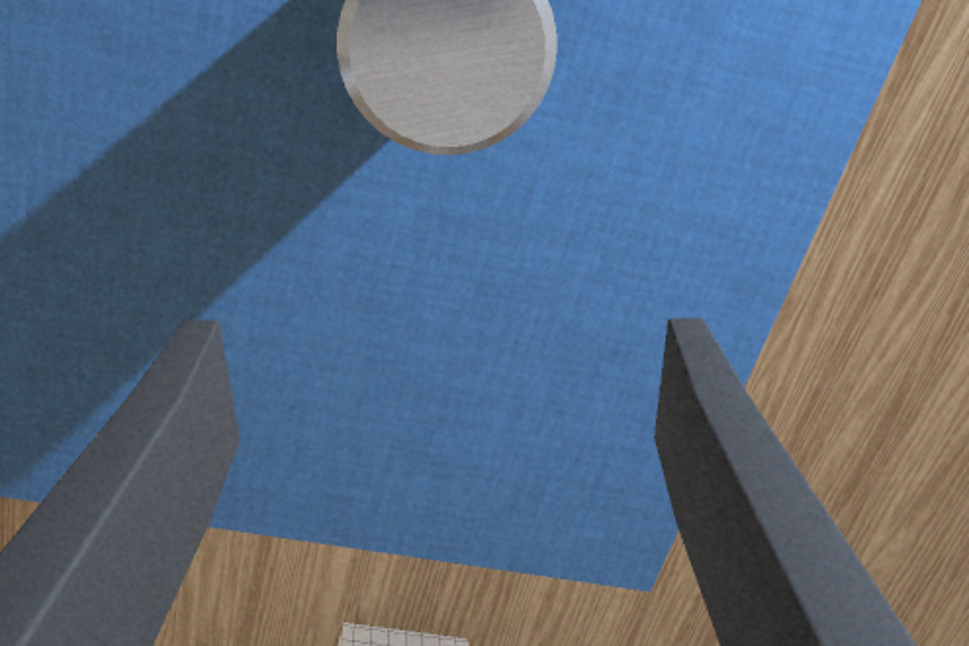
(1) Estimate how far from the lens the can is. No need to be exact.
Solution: 265 mm
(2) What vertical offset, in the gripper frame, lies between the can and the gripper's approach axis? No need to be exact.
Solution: Up: 8 mm
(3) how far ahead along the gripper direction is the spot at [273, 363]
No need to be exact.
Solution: 266 mm
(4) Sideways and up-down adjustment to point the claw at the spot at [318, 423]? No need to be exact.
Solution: Left: 81 mm / down: 220 mm
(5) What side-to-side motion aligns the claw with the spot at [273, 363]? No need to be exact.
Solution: Left: 100 mm
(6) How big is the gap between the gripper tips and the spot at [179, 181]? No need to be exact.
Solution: 310 mm
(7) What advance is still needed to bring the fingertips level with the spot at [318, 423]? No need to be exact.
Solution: 265 mm
